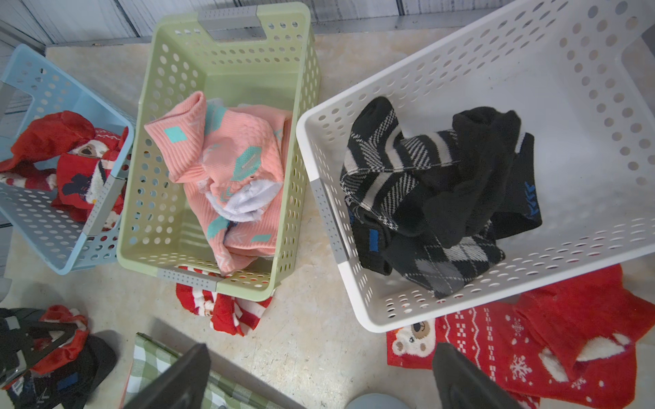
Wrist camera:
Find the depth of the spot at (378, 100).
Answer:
23.3 centimetres
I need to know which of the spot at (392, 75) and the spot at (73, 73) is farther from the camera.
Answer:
The spot at (73, 73)
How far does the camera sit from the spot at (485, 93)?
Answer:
26.5 centimetres
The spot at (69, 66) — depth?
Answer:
43.8 centimetres
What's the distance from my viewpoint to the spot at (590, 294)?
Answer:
20.7 centimetres
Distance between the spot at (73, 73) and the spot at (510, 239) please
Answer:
75.5 centimetres
